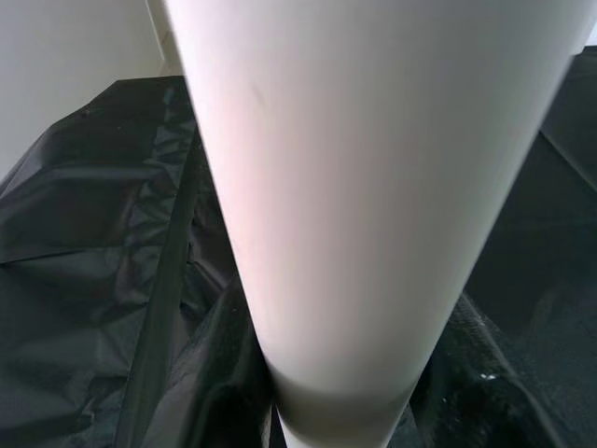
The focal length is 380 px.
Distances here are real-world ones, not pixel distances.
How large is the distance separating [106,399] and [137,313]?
5.0 cm

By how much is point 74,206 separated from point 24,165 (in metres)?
0.09

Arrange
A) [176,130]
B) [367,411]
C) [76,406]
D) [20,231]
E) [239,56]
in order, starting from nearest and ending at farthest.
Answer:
[239,56], [367,411], [76,406], [20,231], [176,130]

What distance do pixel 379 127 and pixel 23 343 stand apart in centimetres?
25.3

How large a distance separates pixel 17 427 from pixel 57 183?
0.20m

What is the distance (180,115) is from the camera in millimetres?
405

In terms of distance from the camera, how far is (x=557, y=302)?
0.809 ft

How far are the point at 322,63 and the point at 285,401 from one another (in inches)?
2.23

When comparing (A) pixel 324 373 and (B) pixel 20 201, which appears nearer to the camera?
(A) pixel 324 373

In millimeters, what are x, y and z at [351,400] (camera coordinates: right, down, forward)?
(8, 29, 63)

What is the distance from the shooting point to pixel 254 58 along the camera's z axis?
0.04 m

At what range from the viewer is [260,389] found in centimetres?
6.3

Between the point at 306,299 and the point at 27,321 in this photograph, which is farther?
the point at 27,321

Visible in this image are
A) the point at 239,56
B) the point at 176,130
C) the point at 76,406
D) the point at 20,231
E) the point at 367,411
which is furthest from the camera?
the point at 176,130

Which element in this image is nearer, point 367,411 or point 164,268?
point 367,411

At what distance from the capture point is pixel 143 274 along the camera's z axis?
0.817 ft

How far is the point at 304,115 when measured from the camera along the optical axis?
43 millimetres

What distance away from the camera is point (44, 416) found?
0.611 feet

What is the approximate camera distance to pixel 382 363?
0.06 m

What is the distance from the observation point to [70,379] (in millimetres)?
199

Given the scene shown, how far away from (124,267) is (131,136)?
0.17 m

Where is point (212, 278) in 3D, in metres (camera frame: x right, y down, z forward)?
(-0.059, 0.036, 0.247)

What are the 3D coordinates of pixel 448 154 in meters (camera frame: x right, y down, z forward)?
(0.017, -0.008, 0.045)
